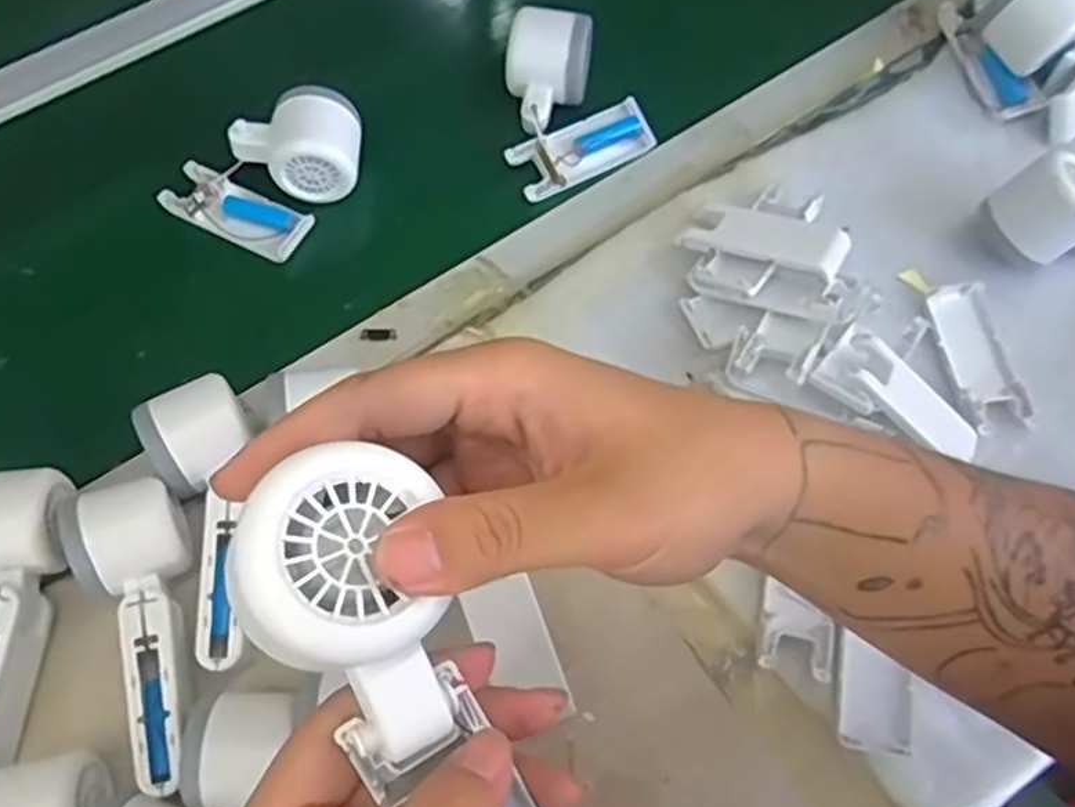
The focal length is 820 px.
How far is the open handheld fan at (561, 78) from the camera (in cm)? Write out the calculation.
Endpoints: (520, 7), (603, 174)
Actual size ≈ 13.1 cm
Apparent size = √((603 − 520)² + (174 − 7)²) = 186 px
Depth = focal length × actual size ÷ apparent size = 820 × 13.1 ÷ 186 = 57.8 cm
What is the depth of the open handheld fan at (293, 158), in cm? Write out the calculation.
Endpoints: (343, 96), (212, 234)
Actual size ≈ 12.9 cm
Apparent size = √((343 − 212)² + (234 − 96)²) = 190 px
Depth = focal length × actual size ÷ apparent size = 820 × 12.9 ÷ 190 = 55.7 cm
